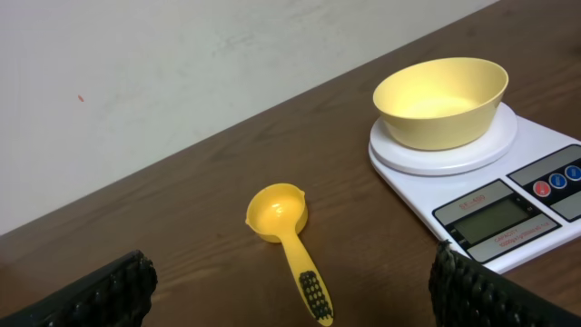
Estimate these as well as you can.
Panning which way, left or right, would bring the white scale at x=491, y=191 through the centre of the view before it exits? Right
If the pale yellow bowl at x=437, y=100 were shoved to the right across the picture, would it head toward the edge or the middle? The edge
